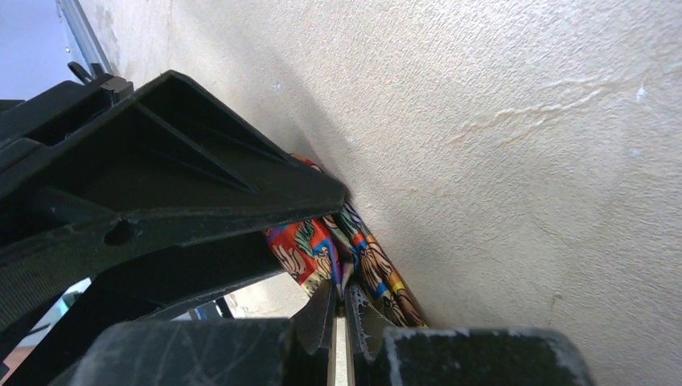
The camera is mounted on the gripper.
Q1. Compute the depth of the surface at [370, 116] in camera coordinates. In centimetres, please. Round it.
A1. Approximately 13 centimetres.

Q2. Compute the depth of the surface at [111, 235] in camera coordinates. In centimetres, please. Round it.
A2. Approximately 9 centimetres.

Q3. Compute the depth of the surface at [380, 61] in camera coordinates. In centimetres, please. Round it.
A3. Approximately 12 centimetres.

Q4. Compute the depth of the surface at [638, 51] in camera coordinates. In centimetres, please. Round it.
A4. Approximately 7 centimetres.

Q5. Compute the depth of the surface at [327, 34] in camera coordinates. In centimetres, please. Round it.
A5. Approximately 13 centimetres.

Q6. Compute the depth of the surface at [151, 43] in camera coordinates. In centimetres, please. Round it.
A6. Approximately 29 centimetres.

